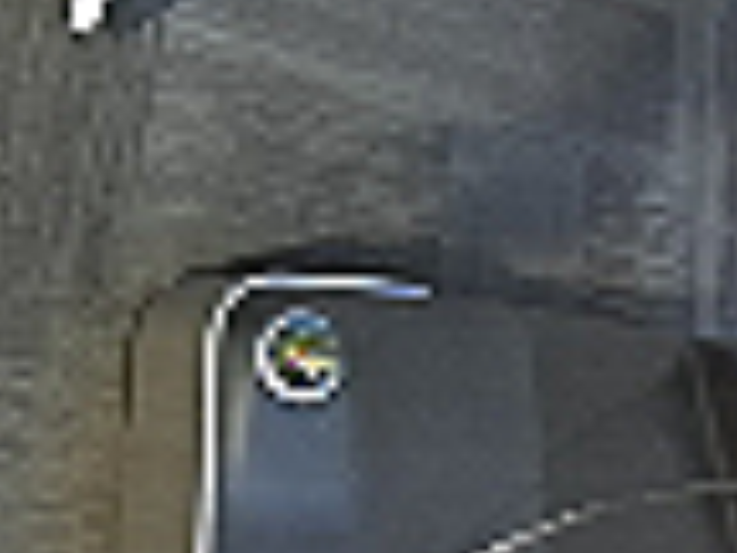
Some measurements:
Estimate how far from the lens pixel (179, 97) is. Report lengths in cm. The camera is 84.0 cm from pixel (179, 97).
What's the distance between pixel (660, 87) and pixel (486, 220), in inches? About 11.7 in apart.
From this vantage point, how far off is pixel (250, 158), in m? It's 0.860 m away.
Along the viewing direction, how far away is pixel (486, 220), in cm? It's 96.4 cm away.
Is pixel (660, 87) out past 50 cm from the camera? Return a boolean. true
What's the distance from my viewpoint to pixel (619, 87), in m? Its depth is about 1.079 m.
